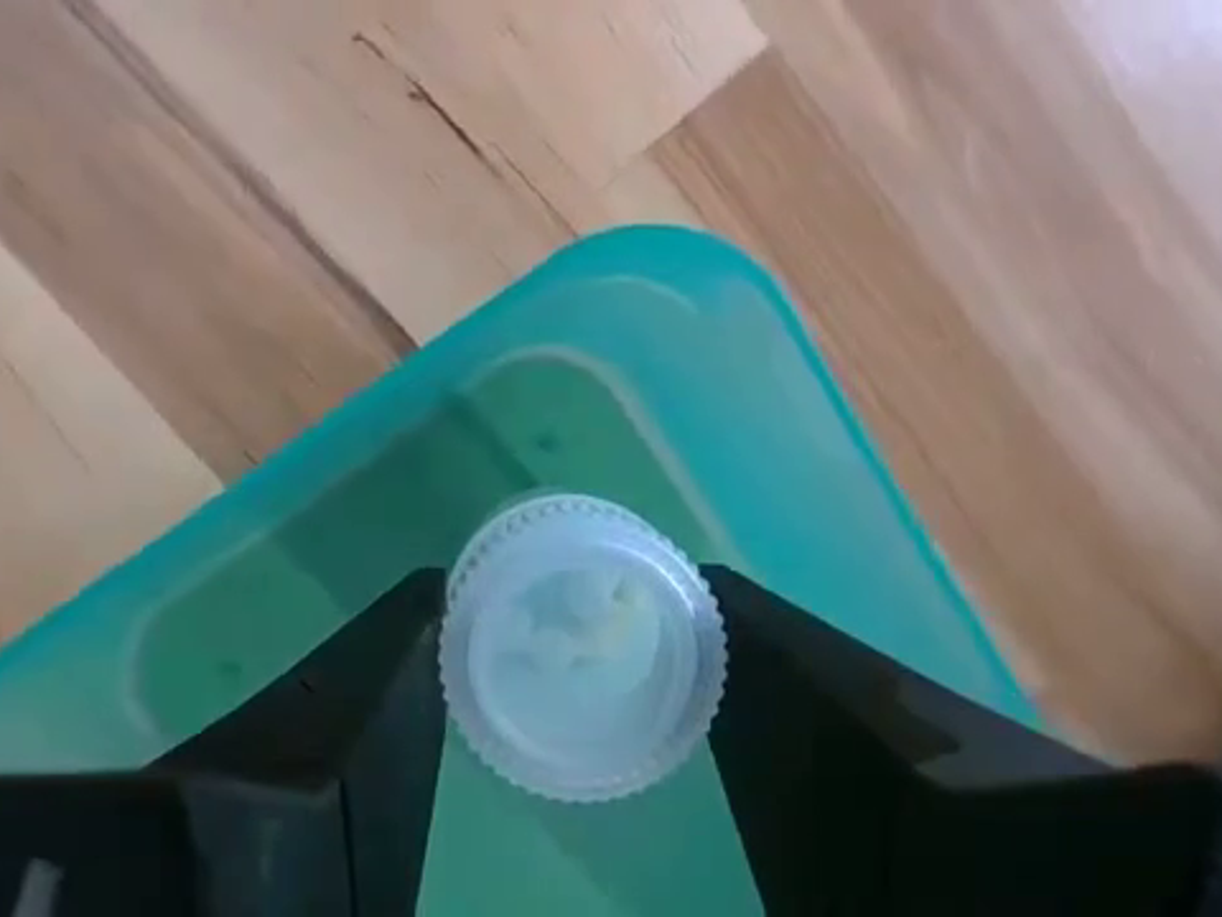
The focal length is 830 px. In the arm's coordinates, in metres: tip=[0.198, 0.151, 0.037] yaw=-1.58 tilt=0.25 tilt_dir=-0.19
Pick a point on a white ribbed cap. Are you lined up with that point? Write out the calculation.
White ribbed cap: at (581, 648)
Where the gripper would land: (583, 597)
Error right in the image ~ -0.004 m
Error up in the image ~ 0.001 m
Image right, in the arm's axes = (cos(yaw), sin(yaw)) = (cos(-1.58), sin(-1.58)) = (-0.009, -1.000)
Image up, in the arm's axes = (-sin(yaw), cos(yaw)) = (1.000, -0.009)
Move = error right * image right + error up * image up = -0.004 * (-0.009, -1.000) + 0.001 * (1.000, -0.009) = (0.001, 0.004) m
Goal = tip + move = (0.198, 0.151) + (0.001, 0.004) = (0.199, 0.155) m
Distance to move = sqrt(0.001**2 + 0.004**2) = 0.004 m
Lined up (within 0.02 m)? 0.004 < 0.02, so yes
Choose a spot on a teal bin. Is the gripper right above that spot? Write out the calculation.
Teal bin: at (675, 268)
Where the gripper would land: (583, 597)
Error right in the image ~ 0.025 m
Error up in the image ~ 0.049 m
Image right, in the arm's axes = (cos(yaw), sin(yaw)) = (cos(-1.58), sin(-1.58)) = (-0.009, -1.000)
Image up, in the arm's axes = (-sin(yaw), cos(yaw)) = (1.000, -0.009)
Move = error right * image right + error up * image up = 0.025 * (-0.009, -1.000) + 0.049 * (1.000, -0.009) = (0.049, -0.025) m
Goal = tip + move = (0.198, 0.151) + (0.049, -0.025) = (0.247, 0.126) m
Distance to move = sqrt(0.049**2 + (-0.025)**2) = 0.055 m
Lined up (within 0.02 m)? 0.055 >= 0.02, so no
